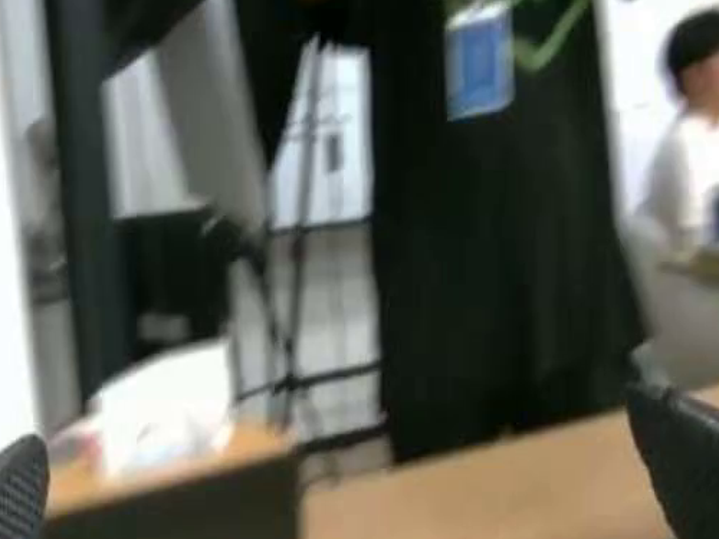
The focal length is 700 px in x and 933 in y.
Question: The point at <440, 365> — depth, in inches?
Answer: 40.1in

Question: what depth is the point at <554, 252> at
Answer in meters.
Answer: 0.998m

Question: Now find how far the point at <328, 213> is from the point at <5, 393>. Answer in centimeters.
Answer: 207.3cm

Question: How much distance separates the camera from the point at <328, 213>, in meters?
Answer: 2.621m

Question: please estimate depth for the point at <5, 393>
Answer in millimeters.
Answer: 569mm

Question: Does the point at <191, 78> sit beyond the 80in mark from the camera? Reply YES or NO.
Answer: NO

